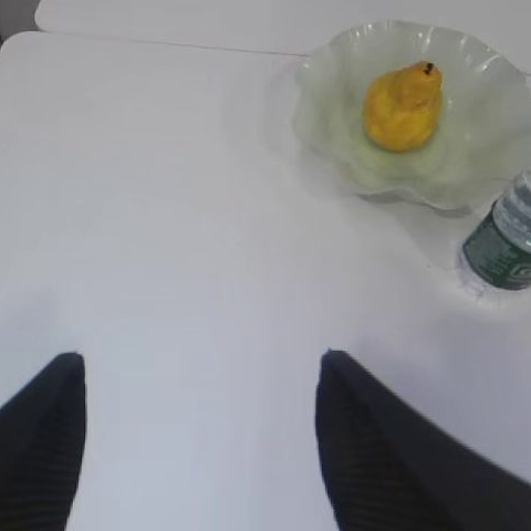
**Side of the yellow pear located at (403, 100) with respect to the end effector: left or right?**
Right.

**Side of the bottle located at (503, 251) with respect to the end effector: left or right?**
Right.

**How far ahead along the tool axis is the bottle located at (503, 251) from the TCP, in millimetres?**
Roughly 261 mm.

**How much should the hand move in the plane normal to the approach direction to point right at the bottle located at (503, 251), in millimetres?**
217 mm right / 68 mm down.

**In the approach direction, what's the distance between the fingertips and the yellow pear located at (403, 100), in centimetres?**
Roughly 38.4 cm.

